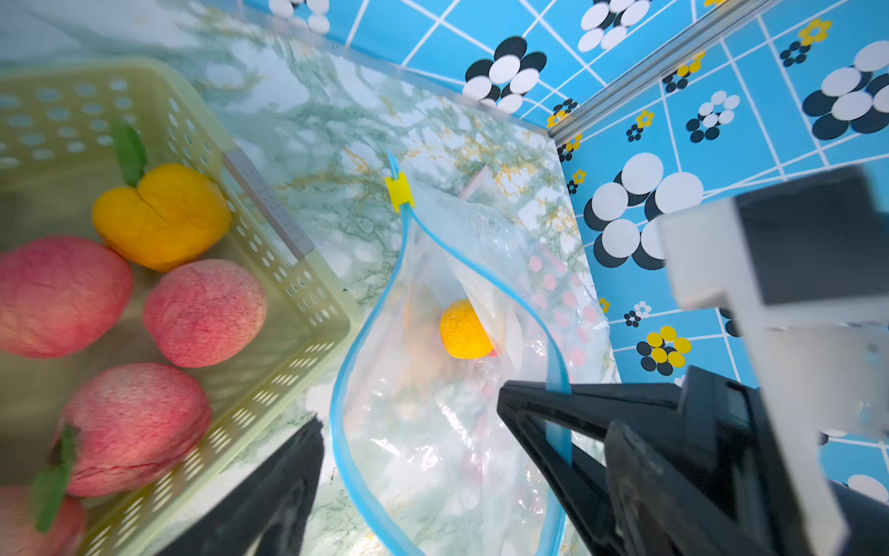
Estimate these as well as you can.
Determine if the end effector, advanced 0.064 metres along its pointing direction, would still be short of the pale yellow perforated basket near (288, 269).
Yes.

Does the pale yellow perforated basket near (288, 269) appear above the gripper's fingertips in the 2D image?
Yes.

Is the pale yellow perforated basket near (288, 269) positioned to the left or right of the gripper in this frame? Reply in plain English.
To reach the pale yellow perforated basket near (288, 269), the hand has to go left.

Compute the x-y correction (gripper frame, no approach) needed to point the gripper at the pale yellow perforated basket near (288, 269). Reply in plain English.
The sideways and vertical offset from the gripper's axis to the pale yellow perforated basket near (288, 269) is 0.130 metres to the left and 0.024 metres down.

